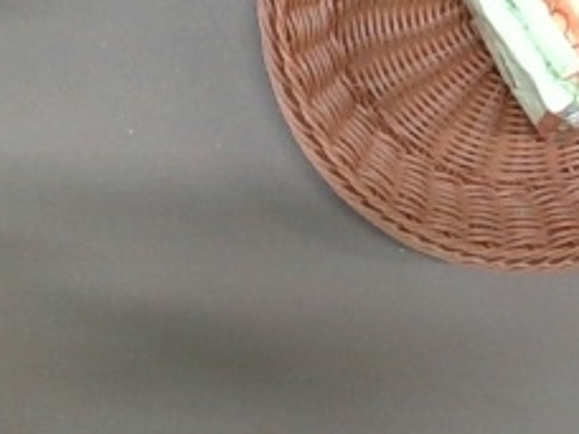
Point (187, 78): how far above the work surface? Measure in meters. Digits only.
0.000
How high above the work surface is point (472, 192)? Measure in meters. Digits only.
0.021
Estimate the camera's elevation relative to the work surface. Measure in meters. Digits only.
0.584
